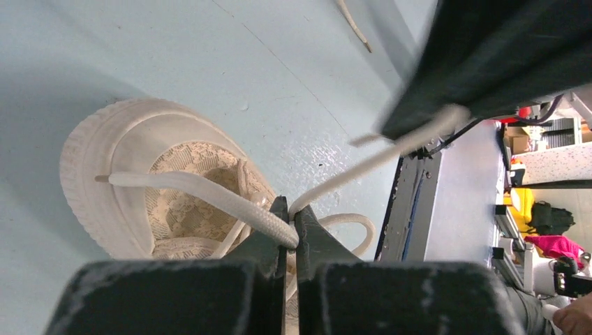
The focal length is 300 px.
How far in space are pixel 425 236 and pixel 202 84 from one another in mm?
407

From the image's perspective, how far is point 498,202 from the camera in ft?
2.731

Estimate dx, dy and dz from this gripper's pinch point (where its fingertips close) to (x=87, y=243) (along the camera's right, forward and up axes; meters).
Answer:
(-0.116, 0.018, -0.025)

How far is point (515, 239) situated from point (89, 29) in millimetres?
1073

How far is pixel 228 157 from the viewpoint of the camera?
18.2 centimetres

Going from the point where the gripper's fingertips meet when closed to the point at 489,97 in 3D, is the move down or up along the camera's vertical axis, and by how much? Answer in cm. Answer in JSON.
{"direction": "up", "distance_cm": 4.4}

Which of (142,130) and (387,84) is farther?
(387,84)

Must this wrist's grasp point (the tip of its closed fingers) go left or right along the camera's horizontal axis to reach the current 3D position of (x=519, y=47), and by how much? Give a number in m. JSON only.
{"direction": "right", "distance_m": 0.073}

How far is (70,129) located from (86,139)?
0.135 feet

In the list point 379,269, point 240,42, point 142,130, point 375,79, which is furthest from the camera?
point 375,79

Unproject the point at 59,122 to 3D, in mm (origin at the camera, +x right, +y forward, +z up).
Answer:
(-130, 162, 25)

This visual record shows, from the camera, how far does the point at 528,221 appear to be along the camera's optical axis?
3759 millimetres

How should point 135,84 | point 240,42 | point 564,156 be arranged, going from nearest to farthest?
point 135,84 → point 240,42 → point 564,156

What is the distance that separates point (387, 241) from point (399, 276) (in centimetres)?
38.8

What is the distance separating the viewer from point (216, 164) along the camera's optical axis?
6.97 inches

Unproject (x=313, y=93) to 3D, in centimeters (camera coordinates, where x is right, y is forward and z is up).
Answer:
(1.5, 31.2, 7.8)

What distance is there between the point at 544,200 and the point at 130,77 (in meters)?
4.935

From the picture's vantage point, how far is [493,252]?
29.58 inches

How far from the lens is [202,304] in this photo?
3.1cm

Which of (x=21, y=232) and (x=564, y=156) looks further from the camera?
(x=564, y=156)

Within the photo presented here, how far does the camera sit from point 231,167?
0.183 metres

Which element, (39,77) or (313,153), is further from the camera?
(313,153)

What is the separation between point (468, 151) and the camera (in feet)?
2.173

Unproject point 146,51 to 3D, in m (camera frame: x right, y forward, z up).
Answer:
(-0.101, 0.197, 0.077)

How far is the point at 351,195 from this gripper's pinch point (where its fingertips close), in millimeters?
209

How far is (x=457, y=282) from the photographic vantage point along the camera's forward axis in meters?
0.033

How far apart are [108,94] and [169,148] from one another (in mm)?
64
